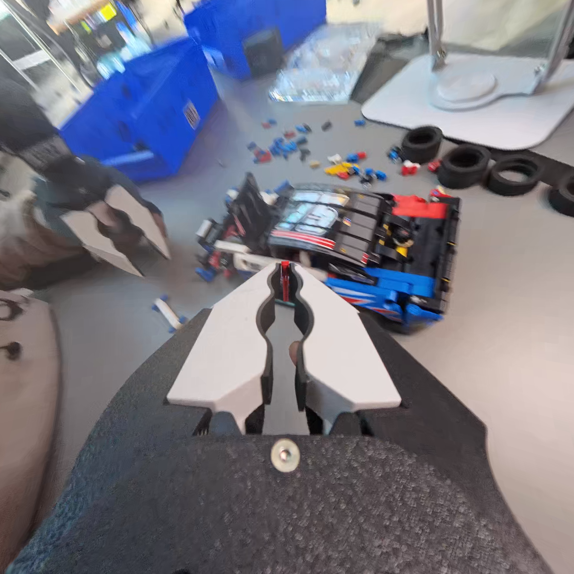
What distance separates the point at (71, 181) from the camera (cm)? Round it.
=> 27
What distance separates the point at (508, 173) from the camera (cm)? Round it.
=> 25
What distance separates the point at (136, 287) from the camera (cm)? Round it.
=> 34
What distance separates the point at (9, 39) from the camera (cm)? Round it.
=> 331
What distance separates the point at (237, 361) from the camera (cm)? Round it.
=> 7
What distance separates the point at (51, 88) from the camera (cm)? Round it.
=> 368
